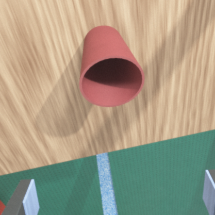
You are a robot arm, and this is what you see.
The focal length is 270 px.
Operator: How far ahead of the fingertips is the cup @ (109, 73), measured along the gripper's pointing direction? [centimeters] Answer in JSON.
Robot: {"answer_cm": 25.3}
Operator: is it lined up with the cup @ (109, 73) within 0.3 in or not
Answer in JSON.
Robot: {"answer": false}
